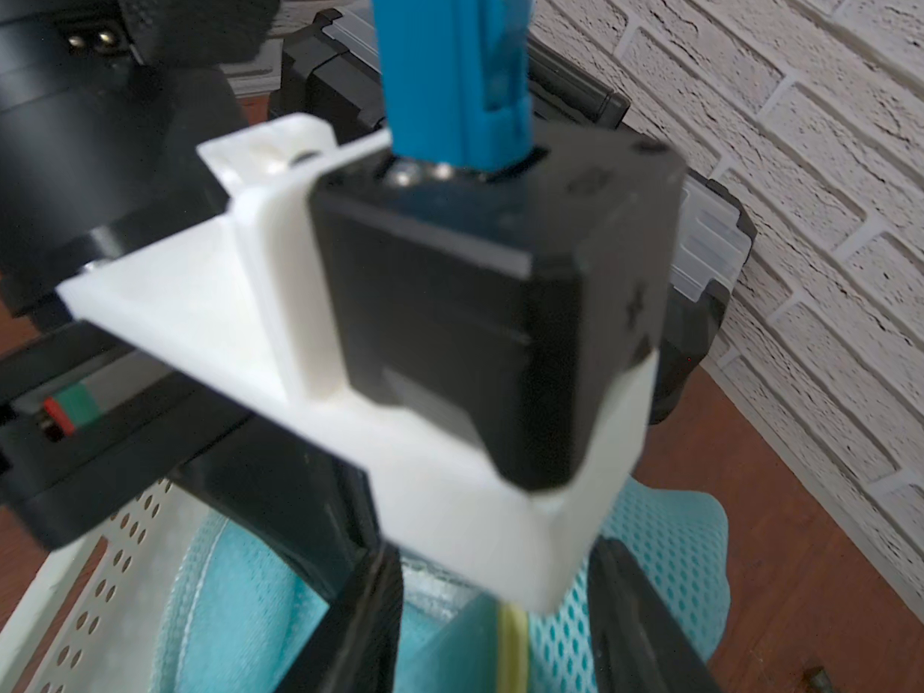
**Question:** hmm, the white basket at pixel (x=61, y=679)... left of my hand or right?
[A] right
[B] left
**Answer:** [B]

**Question:** Tell me the distance from the viewpoint to the white basket.
[A] 10.3 inches
[B] 6.9 inches
**Answer:** [A]

**Question:** On the wrist camera, does the arm need to shift up or down to be pointed dead at the white basket?
[A] down
[B] up
**Answer:** [A]

